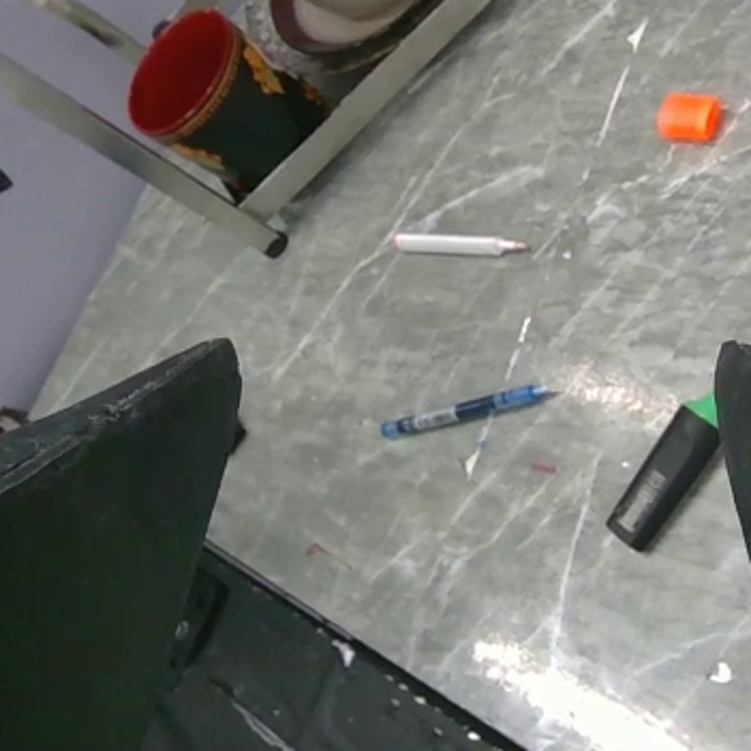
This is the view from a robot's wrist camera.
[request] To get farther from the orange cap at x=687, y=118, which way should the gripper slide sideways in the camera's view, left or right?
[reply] left
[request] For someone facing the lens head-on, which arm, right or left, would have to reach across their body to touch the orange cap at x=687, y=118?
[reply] right
